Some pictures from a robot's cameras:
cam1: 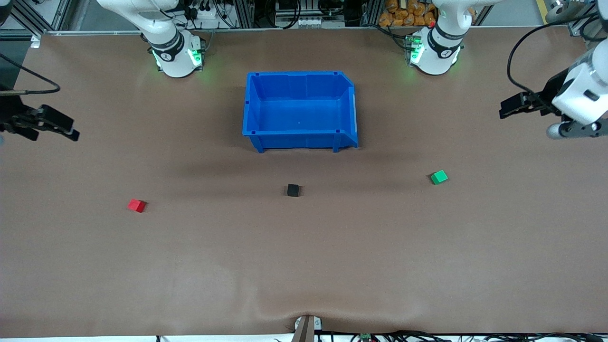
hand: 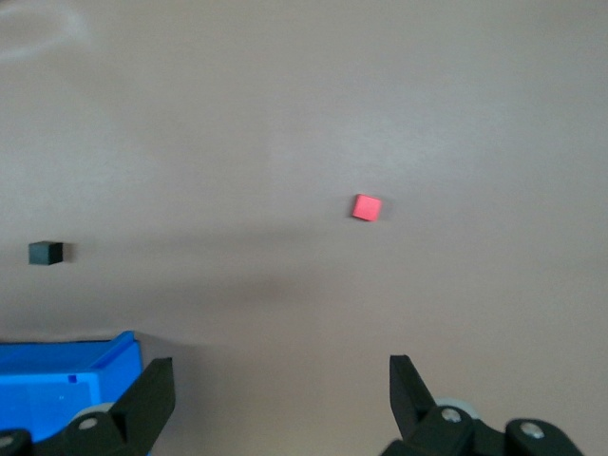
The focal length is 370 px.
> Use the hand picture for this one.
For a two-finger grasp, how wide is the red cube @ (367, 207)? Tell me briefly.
4.0 cm or so.
